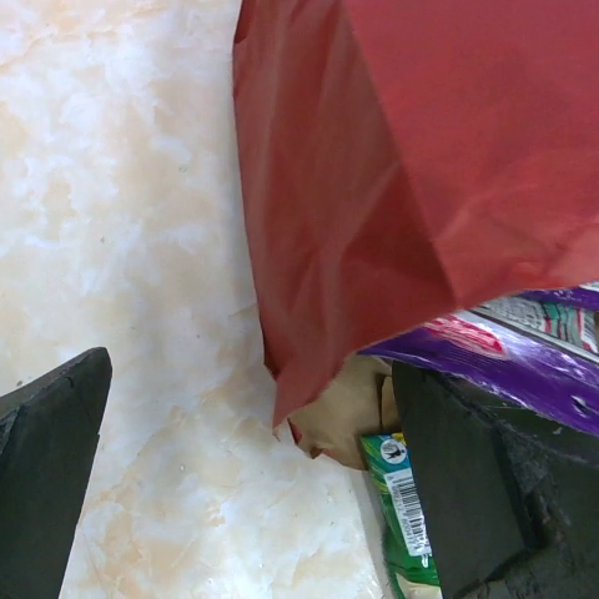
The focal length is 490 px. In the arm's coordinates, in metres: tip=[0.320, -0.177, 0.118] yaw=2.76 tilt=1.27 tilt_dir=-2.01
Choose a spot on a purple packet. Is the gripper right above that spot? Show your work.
Purple packet: pixel (589, 393)
Where the gripper would land: (217, 416)
Error right in the image ≈ 0.091 m
Error up in the image ≈ -0.012 m (measured parallel to the ground, though from here the point appears above the landing spot)
Image right, in the arm's axes = (cos(yaw), sin(yaw)) = (cos(2.76), sin(2.76)) = (-0.928, 0.372)
Image up, in the arm's axes = (-sin(yaw), cos(yaw)) = (-0.372, -0.928)
Move = error right * image right + error up * image up = 0.091 * (-0.928, 0.372) + (-0.012) * (-0.372, -0.928) = (-0.080, 0.045) m
Target = tip + move = (0.320, -0.177) + (-0.080, 0.045) = (0.240, -0.132) m
Distance to move = sqrt((-0.080)^2 + 0.045^2) = 0.092 m
Lined up (within 0.02 m)? 0.092 >= 0.02, so no
